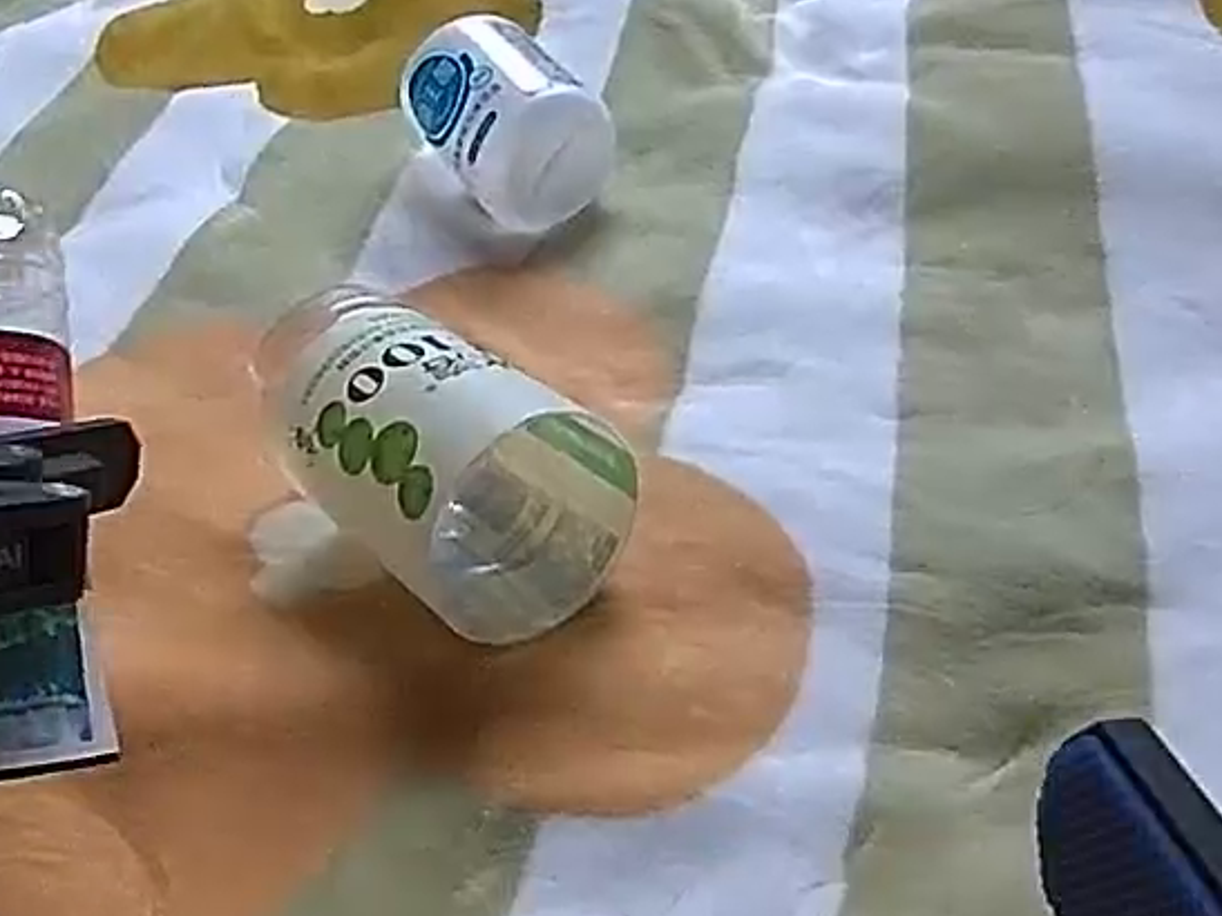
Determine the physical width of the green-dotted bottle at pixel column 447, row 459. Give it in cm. 5.7
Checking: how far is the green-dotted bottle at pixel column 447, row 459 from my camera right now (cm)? 32.1
